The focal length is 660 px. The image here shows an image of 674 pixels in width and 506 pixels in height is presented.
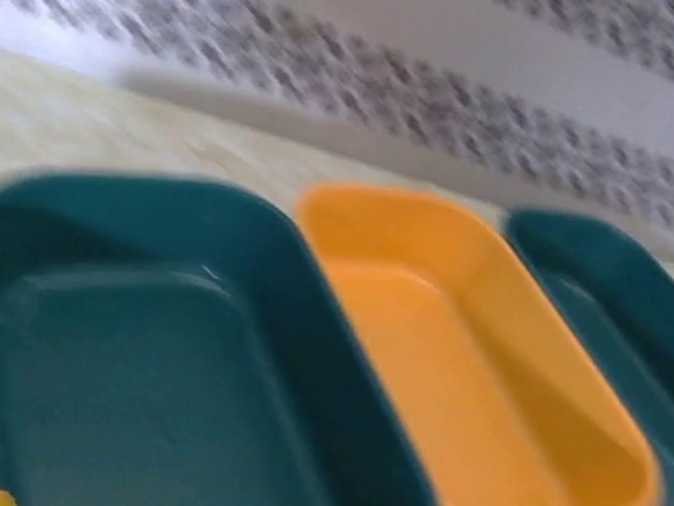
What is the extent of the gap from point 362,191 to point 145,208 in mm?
142

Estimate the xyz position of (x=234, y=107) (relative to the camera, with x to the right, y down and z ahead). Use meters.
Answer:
(-0.084, -0.120, 0.547)

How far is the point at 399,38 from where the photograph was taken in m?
0.526

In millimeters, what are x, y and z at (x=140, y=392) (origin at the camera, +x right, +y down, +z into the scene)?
(-98, 69, 321)

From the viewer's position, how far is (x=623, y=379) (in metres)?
0.502

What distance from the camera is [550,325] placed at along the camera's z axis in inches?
16.14

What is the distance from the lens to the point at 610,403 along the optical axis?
0.369 m

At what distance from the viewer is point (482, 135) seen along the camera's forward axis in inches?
23.28

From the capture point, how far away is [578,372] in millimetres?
389

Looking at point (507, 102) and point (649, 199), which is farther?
point (649, 199)

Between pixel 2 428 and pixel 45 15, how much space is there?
1.103 feet

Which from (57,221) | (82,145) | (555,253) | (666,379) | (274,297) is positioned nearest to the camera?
(57,221)

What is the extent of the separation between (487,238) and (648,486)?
19.3cm

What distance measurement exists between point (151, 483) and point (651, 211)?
57.7cm

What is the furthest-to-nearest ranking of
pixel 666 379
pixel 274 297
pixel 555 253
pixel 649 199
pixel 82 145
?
1. pixel 649 199
2. pixel 555 253
3. pixel 666 379
4. pixel 82 145
5. pixel 274 297

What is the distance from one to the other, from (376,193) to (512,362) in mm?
144

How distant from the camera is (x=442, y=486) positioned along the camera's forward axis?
353 mm

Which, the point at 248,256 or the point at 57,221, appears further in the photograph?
the point at 248,256

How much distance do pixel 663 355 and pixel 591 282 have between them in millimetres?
86

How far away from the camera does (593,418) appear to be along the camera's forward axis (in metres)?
0.376

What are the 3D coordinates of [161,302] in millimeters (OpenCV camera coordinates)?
(-98, 28, 367)

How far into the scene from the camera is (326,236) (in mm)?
434

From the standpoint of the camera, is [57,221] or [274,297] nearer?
[57,221]
